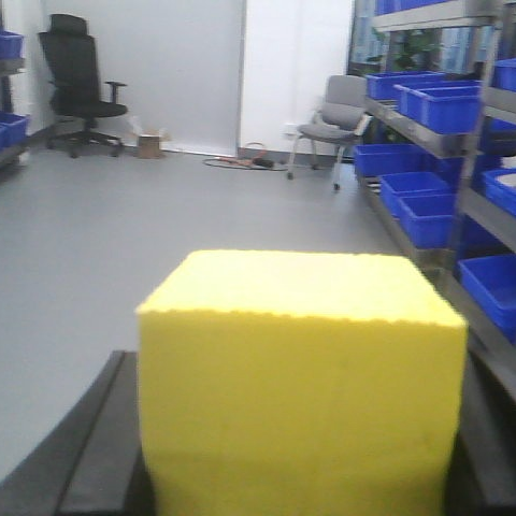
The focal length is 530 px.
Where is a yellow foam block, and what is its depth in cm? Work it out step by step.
Pixel: (302, 388)
Edges: (138, 382), (461, 382)
Size in the image = 461 - 138 = 323 px
Real size ≈ 4.7 cm
Distance from the camera = focal length * real size / size in the image = 530 * 4.7 / 323 = 7.7 cm
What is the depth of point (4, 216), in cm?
295.8
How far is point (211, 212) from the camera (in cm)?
330.5
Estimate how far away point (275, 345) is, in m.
0.075
